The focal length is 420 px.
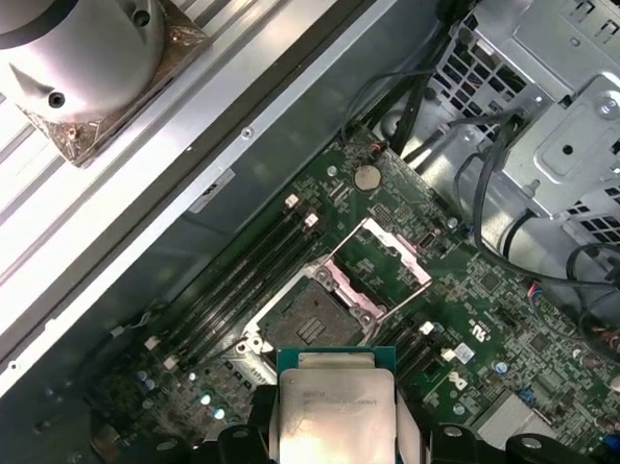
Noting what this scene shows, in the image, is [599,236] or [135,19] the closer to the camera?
[599,236]

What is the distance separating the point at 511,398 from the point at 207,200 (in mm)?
255

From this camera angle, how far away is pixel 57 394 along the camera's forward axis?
10.02 inches

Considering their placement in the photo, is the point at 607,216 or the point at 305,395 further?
the point at 607,216

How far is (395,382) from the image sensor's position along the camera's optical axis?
153 mm

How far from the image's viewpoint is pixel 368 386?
15.2 cm

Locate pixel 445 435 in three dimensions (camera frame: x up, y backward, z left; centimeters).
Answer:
(-5.5, -10.9, -3.6)

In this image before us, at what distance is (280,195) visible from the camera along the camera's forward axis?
32.2 cm

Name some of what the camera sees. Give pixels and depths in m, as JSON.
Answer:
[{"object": "small flat square cpu", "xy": [337, 414], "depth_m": 0.150}, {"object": "thin silvery cpu cover", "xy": [397, 246], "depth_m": 0.314}]

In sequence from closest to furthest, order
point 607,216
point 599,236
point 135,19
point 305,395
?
1. point 305,395
2. point 607,216
3. point 599,236
4. point 135,19

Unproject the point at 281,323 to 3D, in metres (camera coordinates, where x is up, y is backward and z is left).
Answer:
(-0.070, -0.312, 0.022)

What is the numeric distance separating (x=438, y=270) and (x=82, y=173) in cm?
30.7

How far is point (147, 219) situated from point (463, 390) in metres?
0.258

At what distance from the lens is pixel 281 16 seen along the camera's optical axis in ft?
1.187

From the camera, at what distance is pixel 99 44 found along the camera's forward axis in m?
0.293

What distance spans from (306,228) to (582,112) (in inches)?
7.51

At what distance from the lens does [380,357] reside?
0.164m

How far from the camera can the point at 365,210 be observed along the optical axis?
0.321m
